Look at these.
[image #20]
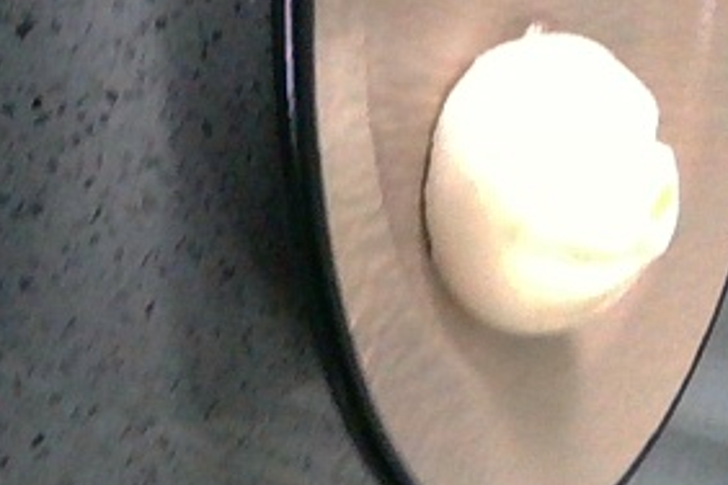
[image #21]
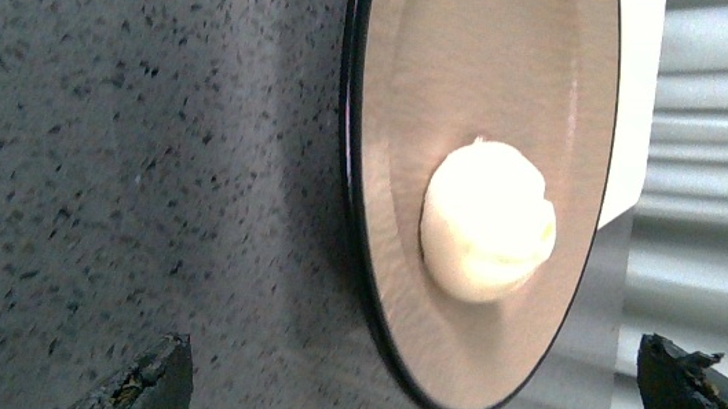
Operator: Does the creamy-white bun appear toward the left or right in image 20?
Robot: right
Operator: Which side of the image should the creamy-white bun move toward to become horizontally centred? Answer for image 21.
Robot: left
